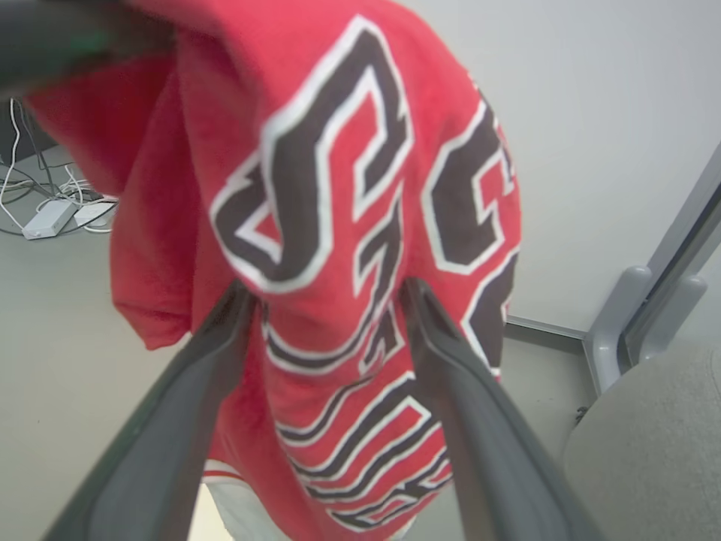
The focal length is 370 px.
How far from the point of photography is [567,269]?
0.65m

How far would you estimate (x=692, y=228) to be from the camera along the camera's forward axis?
0.56 m

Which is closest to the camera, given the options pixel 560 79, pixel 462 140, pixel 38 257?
pixel 462 140

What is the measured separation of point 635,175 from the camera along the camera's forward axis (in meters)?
0.53

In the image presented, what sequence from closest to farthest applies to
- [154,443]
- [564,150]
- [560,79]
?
1. [154,443]
2. [560,79]
3. [564,150]

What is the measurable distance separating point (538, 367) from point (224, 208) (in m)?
0.80

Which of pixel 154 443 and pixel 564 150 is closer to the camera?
pixel 154 443

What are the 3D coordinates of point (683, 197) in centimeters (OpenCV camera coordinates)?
(45.5, -10.4, 53.2)

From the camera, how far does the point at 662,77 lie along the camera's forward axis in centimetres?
45.7

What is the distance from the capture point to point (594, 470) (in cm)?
39.8

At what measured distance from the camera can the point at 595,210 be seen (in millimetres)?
577

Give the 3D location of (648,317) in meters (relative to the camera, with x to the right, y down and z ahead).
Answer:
(0.498, 0.081, 0.657)

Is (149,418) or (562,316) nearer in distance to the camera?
(149,418)

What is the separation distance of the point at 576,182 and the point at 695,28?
214 millimetres

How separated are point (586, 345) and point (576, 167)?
350mm

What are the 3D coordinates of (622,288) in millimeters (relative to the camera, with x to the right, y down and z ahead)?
(439, 31, 638)

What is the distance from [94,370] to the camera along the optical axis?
0.67 m

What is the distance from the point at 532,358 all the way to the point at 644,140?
1.439 ft

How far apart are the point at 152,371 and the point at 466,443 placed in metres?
0.76

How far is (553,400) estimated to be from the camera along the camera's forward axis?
2.259ft

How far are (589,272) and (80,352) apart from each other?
97.2cm

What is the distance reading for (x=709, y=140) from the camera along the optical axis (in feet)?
1.58

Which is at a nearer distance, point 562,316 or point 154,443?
point 154,443
